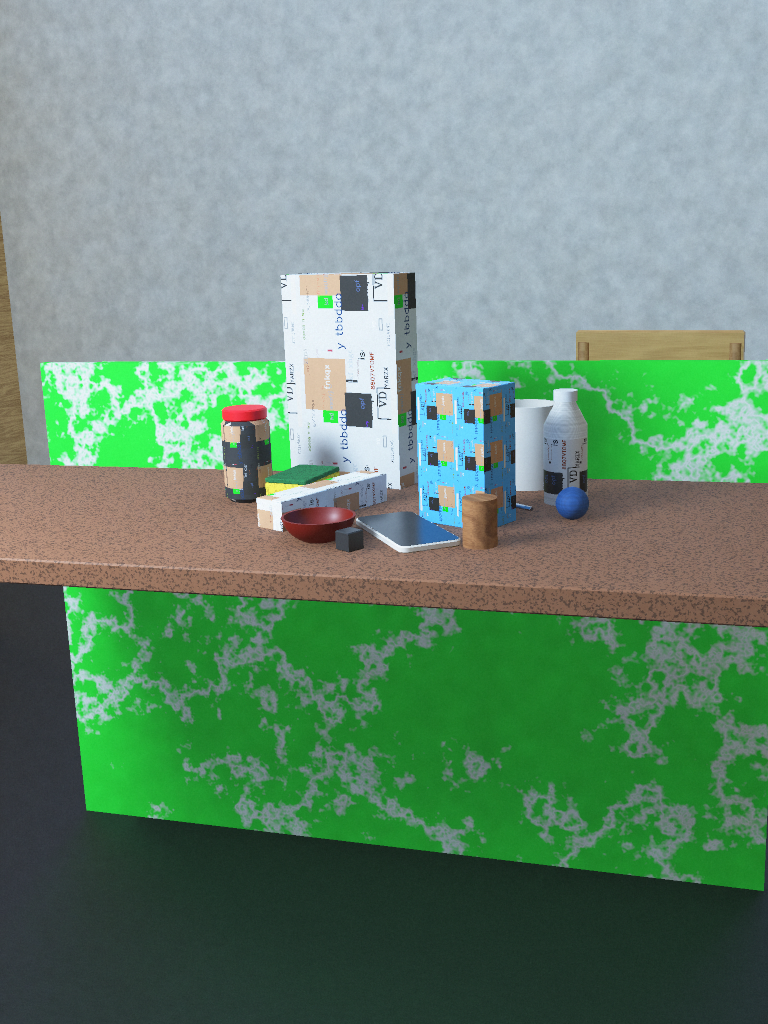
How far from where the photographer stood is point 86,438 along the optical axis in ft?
7.155

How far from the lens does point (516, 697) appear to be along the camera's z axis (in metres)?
2.058

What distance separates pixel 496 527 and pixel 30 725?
6.088 feet

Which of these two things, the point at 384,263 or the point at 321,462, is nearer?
the point at 321,462

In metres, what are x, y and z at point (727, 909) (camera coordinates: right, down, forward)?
(0.573, 0.663, 1.963)

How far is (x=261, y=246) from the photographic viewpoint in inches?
190.60

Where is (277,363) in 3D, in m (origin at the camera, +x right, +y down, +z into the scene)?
(-0.185, -0.257, 2.038)

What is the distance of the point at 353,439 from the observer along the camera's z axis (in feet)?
5.371

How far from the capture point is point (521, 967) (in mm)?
1830

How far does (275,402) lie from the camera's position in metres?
2.056

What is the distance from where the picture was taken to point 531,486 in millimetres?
1576

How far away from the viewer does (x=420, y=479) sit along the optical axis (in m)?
1.425

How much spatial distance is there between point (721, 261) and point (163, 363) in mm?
2644

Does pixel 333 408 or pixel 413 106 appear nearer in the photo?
pixel 333 408

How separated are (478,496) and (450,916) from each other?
95.8 centimetres

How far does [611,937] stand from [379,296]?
1.095 m

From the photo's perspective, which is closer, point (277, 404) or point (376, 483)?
point (376, 483)

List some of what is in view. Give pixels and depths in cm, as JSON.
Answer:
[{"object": "phone", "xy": [407, 532], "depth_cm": 135.4}, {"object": "ball", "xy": [572, 503], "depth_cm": 139.6}]
